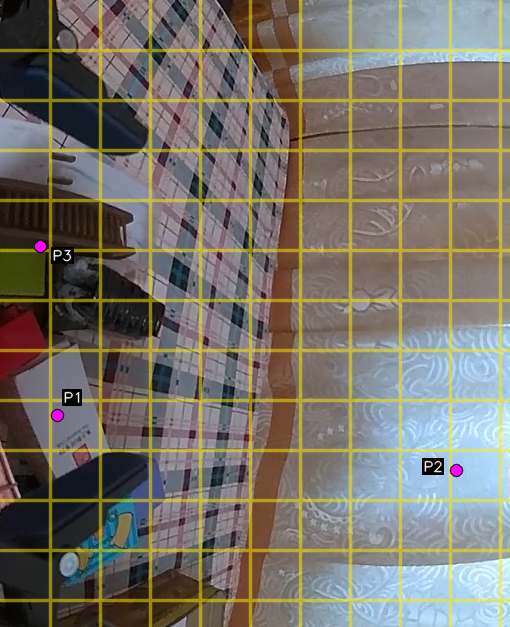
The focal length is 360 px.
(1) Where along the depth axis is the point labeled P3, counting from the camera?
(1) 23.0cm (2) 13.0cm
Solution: 2
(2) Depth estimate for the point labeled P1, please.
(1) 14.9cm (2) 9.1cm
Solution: 1
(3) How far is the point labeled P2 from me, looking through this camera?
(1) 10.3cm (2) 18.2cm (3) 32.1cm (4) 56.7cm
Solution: 3
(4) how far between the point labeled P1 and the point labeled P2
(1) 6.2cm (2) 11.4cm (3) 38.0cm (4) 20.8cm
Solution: 3
